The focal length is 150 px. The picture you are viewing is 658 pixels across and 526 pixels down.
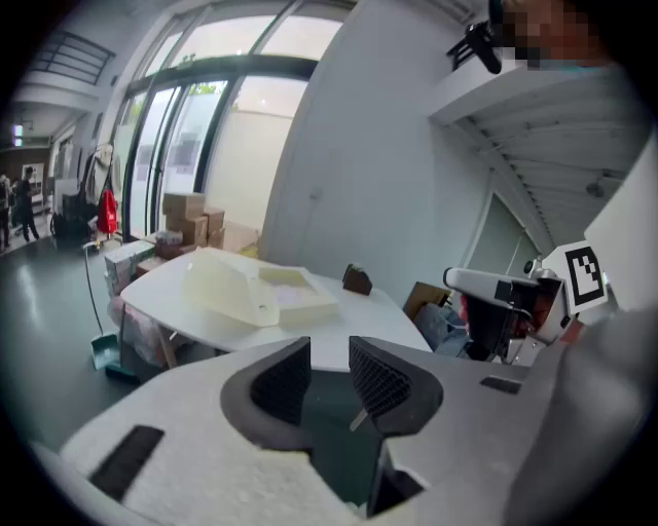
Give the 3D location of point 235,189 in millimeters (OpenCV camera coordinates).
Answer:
(-1015, -786, 1433)

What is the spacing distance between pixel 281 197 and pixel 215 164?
1.007 metres

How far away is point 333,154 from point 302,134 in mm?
316

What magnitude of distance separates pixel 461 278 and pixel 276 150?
5.952 feet

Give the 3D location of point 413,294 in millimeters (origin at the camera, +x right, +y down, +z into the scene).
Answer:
(1005, 388, 1713)

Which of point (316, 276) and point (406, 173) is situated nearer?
point (316, 276)

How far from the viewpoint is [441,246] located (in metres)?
1.527

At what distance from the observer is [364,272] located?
0.862 metres

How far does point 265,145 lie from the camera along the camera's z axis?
1315 mm

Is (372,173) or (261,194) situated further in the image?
(261,194)

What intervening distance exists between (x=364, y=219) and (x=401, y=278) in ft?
2.545

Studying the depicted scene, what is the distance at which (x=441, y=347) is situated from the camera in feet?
3.957

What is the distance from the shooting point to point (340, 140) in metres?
1.110

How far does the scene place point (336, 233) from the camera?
1.367m

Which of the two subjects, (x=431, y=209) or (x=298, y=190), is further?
(x=431, y=209)

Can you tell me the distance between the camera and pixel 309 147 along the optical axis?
1.108 metres

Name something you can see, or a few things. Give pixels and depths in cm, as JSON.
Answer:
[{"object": "box", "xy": [261, 292], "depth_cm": 58.0}]

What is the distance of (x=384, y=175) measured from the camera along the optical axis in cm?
124.1
